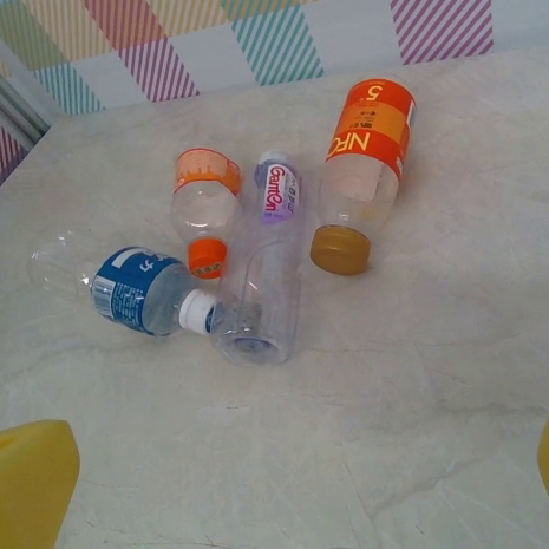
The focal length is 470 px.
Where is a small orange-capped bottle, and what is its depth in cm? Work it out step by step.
Position in the image: (206, 201)
Endpoints: (172, 209), (236, 217)
Size in the image = sqrt((236 - 172)^2 + (217 - 209)^2) = 64 px
True size: about 5.4 cm
Distance from the camera = focal length * true size / size in the image = 470 * 5.4 / 64 = 39.7 cm
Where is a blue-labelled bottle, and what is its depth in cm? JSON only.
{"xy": [139, 292], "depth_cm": 32.9}
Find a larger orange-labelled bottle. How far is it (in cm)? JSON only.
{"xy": [366, 159], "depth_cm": 33.0}
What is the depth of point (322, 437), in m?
0.28
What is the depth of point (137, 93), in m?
0.63
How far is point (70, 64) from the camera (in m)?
0.62
